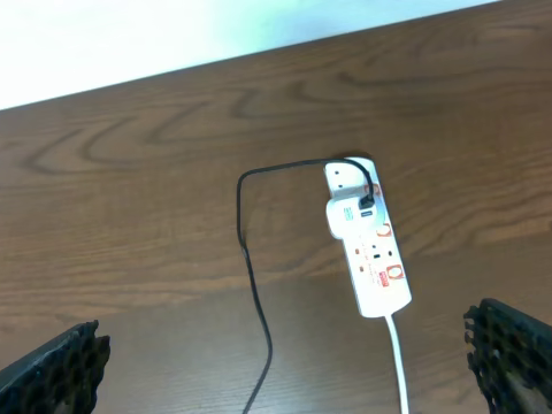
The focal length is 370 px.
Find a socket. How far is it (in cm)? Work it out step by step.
Location: (370, 243)
Endpoints: (343, 164), (386, 315)
Apparent span = √((386 - 343)² + (315 - 164)²) = 157 px
Physical span ≈ 19.7 cm
Distance from the camera = focal length · physical span / apparent span = 370 · 19.7 / 157 = 46.4 cm
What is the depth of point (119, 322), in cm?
50.1
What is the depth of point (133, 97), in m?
0.58
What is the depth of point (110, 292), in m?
0.51
